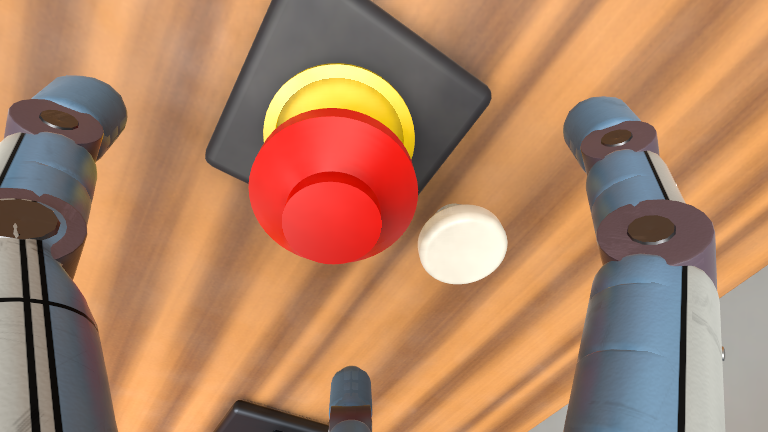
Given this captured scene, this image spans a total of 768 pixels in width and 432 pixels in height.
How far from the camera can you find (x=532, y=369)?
35.9cm

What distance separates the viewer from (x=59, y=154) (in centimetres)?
7.7

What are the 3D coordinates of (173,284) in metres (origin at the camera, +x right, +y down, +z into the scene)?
(-0.152, 0.049, 0.281)

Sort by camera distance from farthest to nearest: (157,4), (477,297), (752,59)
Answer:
(477,297)
(752,59)
(157,4)

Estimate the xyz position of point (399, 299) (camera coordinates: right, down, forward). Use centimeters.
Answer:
(1.2, 6.5, 30.2)

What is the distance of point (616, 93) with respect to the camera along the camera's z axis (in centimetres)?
22.4

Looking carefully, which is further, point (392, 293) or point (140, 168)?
point (392, 293)

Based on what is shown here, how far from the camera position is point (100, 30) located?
192mm

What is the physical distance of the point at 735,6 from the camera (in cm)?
20.2

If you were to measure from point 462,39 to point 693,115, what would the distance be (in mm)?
151

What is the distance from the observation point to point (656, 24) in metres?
0.205

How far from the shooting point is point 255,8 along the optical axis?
190 mm

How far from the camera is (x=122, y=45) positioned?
19.6cm

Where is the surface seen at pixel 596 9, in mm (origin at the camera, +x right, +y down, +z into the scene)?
(109, -106, 199)

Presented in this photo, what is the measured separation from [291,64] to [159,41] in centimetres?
6.9

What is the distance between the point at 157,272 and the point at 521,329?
28.6cm

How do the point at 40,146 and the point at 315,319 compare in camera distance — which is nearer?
the point at 40,146

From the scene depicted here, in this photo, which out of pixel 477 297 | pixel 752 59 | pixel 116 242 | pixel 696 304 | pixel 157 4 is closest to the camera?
pixel 696 304

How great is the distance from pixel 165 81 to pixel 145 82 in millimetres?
10

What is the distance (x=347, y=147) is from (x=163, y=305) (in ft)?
0.763

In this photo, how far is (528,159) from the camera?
0.243 metres

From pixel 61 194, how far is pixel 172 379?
328mm

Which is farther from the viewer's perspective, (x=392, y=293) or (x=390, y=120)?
(x=392, y=293)
